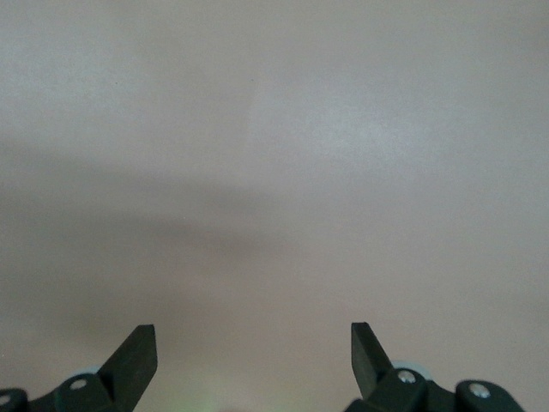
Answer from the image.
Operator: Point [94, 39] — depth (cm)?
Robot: 57.4
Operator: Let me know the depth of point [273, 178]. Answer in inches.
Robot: 23.4
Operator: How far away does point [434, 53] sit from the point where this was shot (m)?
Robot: 0.544
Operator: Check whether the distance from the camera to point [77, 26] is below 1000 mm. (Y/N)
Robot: Y
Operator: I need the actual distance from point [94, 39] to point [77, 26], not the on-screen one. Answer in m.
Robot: 0.036
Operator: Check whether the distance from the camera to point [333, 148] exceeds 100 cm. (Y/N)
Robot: N
